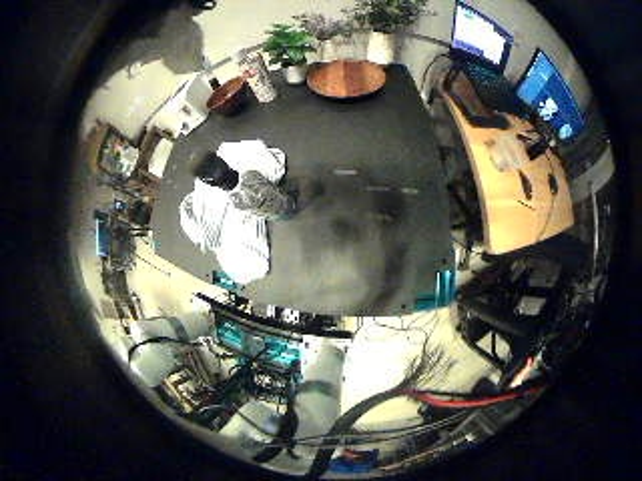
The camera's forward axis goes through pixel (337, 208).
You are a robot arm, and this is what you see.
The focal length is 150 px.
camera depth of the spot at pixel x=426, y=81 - 58 cm
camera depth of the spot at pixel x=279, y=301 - 28 cm
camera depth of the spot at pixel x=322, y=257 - 30 cm
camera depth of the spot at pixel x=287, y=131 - 41 cm
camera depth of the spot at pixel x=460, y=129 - 40 cm
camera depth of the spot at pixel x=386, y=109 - 40 cm
